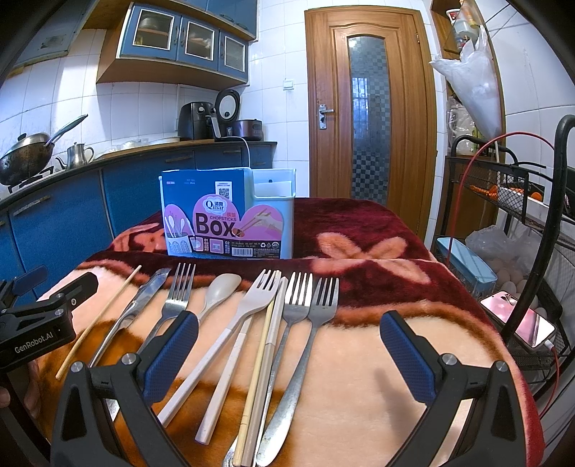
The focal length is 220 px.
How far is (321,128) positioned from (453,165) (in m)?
1.12

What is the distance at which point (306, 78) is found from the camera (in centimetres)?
119.2

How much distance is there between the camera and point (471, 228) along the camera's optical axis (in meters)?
0.65

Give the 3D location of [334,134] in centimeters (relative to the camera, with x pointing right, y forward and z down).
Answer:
(30.7, 129.4, -75.8)

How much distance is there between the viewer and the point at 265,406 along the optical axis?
0.10 metres

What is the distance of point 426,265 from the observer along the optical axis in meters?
0.24

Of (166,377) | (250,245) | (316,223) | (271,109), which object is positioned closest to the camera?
(166,377)

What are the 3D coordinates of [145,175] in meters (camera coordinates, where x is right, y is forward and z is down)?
(-0.542, 0.675, -0.283)

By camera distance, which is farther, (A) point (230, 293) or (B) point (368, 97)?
(B) point (368, 97)

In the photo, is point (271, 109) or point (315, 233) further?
point (271, 109)

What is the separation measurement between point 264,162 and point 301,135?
0.33 m

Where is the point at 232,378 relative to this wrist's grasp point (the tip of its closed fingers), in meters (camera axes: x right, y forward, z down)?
(-0.037, -0.008, 0.046)

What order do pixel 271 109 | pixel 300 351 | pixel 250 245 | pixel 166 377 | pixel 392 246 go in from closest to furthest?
pixel 166 377 → pixel 300 351 → pixel 250 245 → pixel 392 246 → pixel 271 109

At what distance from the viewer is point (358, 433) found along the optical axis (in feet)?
0.27

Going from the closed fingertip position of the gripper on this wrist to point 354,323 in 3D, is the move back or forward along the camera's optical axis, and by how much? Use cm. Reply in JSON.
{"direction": "forward", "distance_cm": 3.7}

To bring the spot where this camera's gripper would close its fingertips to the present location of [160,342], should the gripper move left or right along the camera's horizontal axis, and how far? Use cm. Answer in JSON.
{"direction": "left", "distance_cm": 5.3}

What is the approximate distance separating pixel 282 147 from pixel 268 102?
38.5 centimetres

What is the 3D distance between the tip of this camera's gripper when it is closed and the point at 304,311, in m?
0.05

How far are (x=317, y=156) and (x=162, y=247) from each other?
1308mm

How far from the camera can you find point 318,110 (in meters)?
1.26

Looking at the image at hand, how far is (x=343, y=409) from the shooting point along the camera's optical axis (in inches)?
3.91

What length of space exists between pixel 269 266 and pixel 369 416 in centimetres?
18.8

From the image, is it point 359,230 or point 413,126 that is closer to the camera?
point 359,230

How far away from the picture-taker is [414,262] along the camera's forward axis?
0.24m

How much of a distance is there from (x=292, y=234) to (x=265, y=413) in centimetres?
21.4

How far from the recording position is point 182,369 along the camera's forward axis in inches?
4.89

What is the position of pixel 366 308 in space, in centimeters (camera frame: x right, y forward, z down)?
(6.9, 18.0, 5.2)
